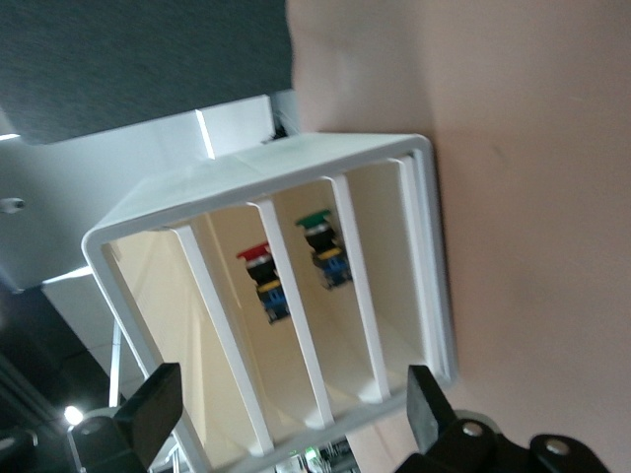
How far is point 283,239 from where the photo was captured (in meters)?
0.325

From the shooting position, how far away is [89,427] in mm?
103

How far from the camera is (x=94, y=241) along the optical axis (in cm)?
27.3

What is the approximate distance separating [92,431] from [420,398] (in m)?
0.100

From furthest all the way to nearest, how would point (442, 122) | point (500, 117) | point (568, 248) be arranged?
point (442, 122) > point (500, 117) > point (568, 248)

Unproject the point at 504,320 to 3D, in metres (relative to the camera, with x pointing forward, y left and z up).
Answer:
(0.317, -0.155, -0.067)

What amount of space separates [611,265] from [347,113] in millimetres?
368

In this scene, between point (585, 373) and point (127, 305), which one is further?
point (127, 305)

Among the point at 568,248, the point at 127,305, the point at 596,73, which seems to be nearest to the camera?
the point at 596,73

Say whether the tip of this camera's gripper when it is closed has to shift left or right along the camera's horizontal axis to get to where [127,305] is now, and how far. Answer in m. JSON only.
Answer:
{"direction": "left", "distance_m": 0.139}

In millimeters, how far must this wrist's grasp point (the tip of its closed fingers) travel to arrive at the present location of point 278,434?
278

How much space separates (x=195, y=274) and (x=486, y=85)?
10.06 inches

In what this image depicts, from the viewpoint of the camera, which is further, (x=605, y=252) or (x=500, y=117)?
(x=500, y=117)

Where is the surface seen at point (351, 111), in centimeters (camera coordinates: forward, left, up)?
(49.1, -4.2, 16.6)

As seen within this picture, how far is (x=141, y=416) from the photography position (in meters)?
0.117

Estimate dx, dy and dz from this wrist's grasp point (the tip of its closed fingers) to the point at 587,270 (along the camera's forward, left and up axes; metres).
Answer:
(0.062, -0.171, 0.044)

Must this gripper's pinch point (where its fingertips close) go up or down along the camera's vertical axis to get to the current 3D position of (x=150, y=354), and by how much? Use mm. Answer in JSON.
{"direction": "down", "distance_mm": 32}

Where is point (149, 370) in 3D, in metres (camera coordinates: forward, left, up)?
(0.313, 0.139, -0.107)

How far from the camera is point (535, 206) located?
9.81 inches

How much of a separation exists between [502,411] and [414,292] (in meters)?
0.139

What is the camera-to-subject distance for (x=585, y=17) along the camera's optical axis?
0.610 ft

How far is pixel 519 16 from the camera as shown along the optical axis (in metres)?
0.220

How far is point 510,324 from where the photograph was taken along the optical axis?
310 millimetres

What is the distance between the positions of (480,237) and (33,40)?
2639 mm

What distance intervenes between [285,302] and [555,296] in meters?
0.225

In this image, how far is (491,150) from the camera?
0.273 meters

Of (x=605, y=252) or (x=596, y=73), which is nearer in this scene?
(x=596, y=73)
